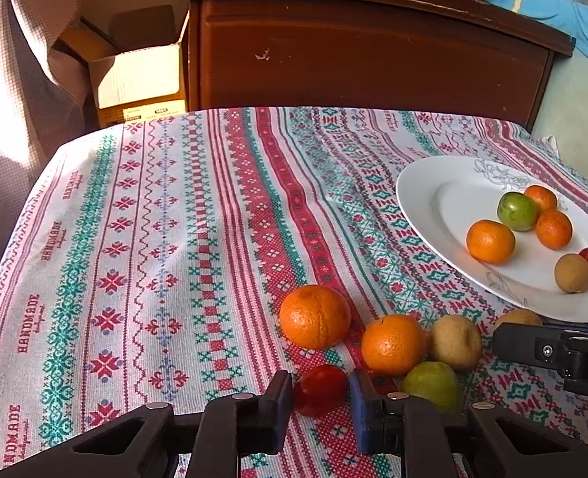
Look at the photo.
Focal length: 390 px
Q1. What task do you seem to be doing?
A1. Picking up fruit, perhaps to put on a plate

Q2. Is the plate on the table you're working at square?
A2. No, it's round.

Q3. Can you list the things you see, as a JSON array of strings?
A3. ["orange fruits", "green fruits", "tan round fruits", "red round fruit", "white plate", "patterned tablecloth", "cardboard box", "brown wooden furniture", "black gripper fingers"]

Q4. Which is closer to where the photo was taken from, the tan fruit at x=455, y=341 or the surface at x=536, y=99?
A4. The tan fruit at x=455, y=341.

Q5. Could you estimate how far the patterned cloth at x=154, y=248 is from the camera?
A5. 9.3 inches.

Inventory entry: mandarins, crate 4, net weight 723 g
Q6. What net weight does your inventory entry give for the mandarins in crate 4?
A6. The entry gives a net weight of 723 g.

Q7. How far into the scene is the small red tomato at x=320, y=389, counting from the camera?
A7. 6.1 inches.

